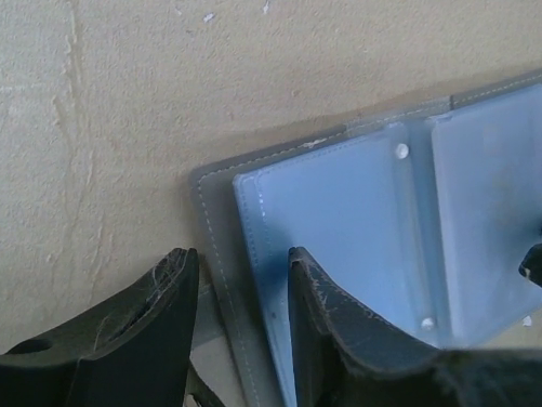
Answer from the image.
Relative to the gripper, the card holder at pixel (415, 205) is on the right.
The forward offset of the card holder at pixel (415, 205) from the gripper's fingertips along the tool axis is 1.2 inches.
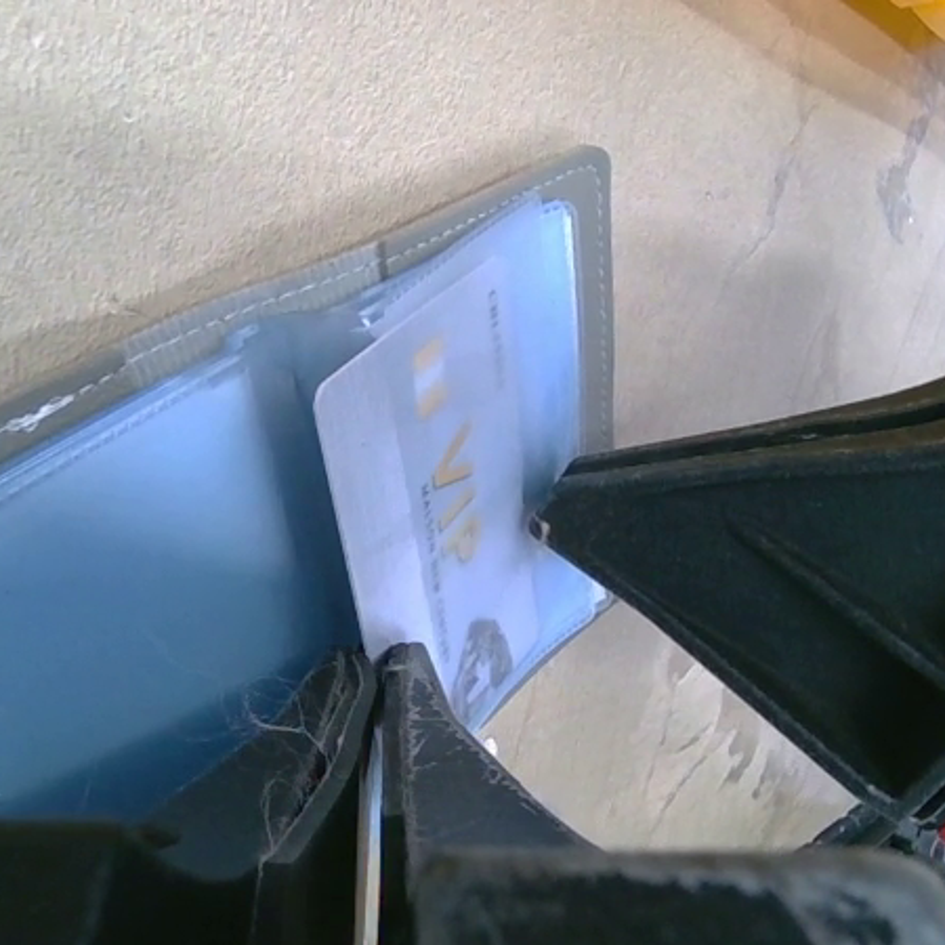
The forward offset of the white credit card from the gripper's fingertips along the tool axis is 1.1 inches.
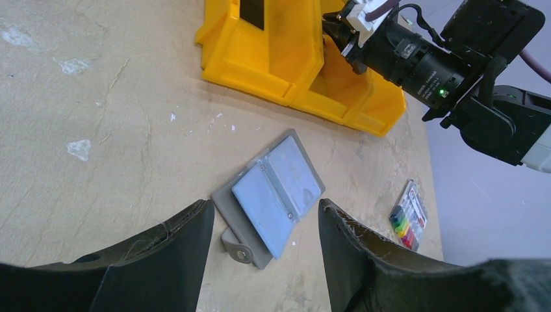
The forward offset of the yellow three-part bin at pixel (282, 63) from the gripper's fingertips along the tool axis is 9.9 inches.
